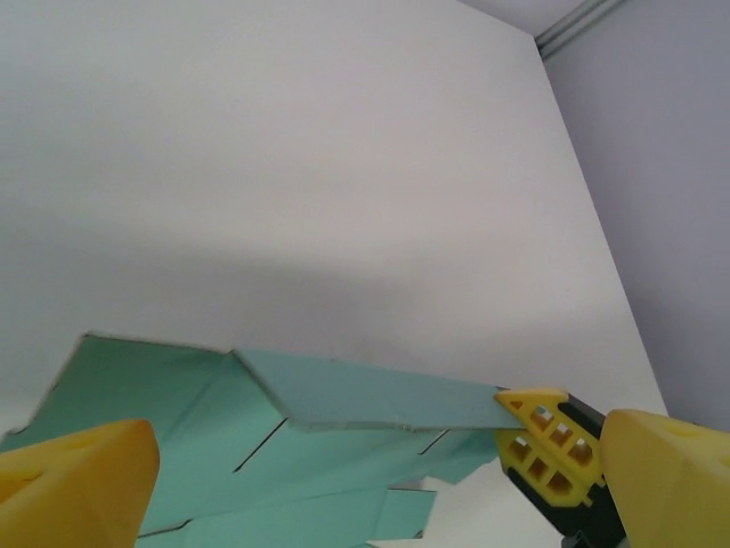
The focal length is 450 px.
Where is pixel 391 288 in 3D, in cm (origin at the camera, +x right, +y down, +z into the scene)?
(2.6, 1.2, 37.9)

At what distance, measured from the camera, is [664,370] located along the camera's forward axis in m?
0.663

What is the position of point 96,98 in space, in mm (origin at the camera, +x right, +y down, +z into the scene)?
(-160, -106, 267)

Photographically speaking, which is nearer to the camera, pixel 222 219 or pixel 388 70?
pixel 222 219

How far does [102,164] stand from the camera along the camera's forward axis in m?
0.260

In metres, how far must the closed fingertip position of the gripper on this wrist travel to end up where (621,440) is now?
0.049

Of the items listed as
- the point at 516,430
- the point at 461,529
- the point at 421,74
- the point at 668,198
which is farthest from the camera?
the point at 668,198

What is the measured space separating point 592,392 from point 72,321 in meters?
0.547

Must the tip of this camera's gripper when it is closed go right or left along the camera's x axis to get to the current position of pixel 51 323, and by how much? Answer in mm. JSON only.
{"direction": "left", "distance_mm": 159}

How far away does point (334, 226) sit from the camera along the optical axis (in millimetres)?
359

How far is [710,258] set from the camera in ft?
1.995

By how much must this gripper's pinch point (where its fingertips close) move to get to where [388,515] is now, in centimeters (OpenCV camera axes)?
(1.7, 13.1, 21.3)

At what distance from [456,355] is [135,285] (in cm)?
27.3

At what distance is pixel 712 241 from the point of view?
60.5cm

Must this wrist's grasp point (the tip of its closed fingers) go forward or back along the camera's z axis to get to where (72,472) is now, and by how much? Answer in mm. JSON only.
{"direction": "back", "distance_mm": 22}

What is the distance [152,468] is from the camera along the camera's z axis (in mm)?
94

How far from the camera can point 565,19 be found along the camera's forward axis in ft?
2.294

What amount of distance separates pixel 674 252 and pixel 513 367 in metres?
0.368

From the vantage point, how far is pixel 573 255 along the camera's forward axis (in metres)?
0.609

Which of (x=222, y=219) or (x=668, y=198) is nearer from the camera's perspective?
(x=222, y=219)

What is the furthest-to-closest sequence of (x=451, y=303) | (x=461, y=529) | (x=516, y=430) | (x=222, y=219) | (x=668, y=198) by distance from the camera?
(x=668, y=198), (x=451, y=303), (x=461, y=529), (x=222, y=219), (x=516, y=430)

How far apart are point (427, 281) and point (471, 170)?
169 millimetres

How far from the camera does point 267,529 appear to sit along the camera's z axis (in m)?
0.254

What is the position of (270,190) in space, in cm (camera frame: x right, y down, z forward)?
(-6.7, -6.2, 32.9)

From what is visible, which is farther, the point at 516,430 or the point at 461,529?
the point at 461,529

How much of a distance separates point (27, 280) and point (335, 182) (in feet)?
0.732

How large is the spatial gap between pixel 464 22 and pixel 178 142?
0.465 m
